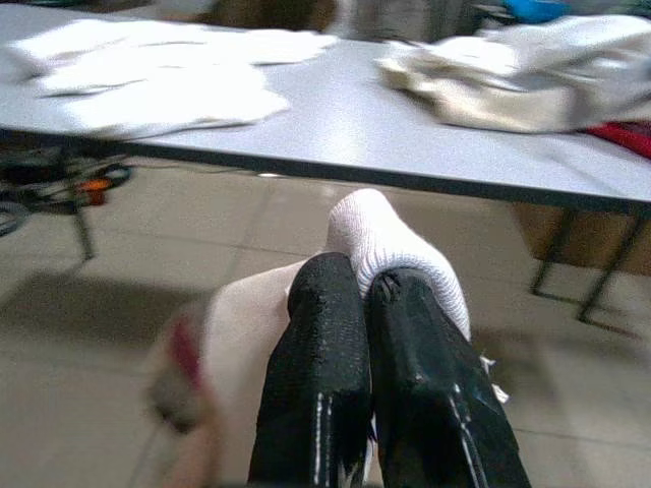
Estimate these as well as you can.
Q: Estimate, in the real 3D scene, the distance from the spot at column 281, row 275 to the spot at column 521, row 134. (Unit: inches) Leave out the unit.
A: 17.2
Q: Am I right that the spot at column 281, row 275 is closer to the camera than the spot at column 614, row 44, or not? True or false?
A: True.
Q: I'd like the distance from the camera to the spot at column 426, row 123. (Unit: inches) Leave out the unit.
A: 19.1
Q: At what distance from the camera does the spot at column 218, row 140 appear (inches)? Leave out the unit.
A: 15.9
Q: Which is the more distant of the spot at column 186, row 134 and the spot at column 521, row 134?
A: spot at column 521, row 134
